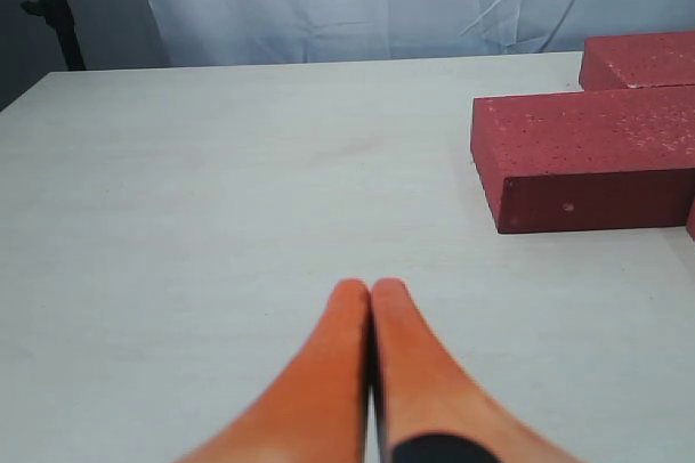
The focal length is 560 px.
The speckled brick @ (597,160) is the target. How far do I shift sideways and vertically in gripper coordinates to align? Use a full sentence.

To center the speckled brick @ (597,160) on the tool axis, the gripper moves 15.7 cm to the right and 5.3 cm down.

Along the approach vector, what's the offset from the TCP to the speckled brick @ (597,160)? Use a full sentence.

Along the gripper's pointing direction, the speckled brick @ (597,160) lies ahead of the fingertips by 26.1 cm.

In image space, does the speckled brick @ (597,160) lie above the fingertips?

Yes.

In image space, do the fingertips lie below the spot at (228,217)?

Yes.

